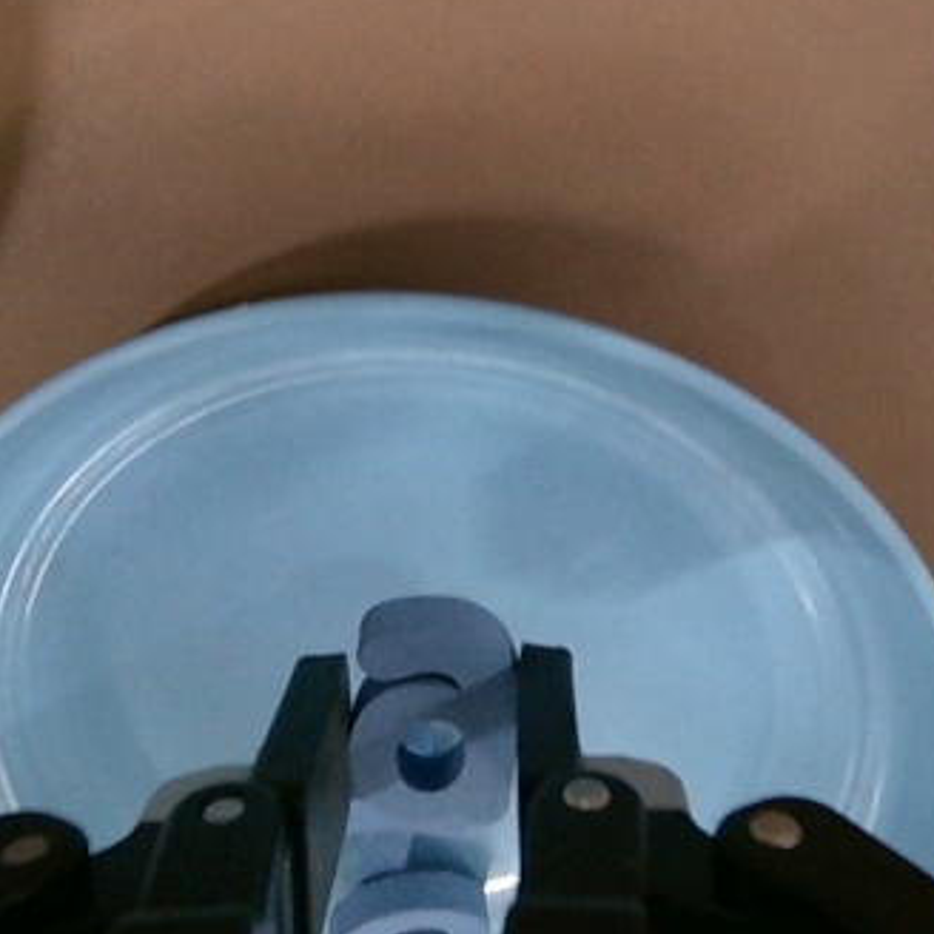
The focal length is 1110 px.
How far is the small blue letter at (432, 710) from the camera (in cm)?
14.9
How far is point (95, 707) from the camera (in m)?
0.211
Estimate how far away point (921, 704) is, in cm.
18.9
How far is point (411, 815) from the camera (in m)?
0.151
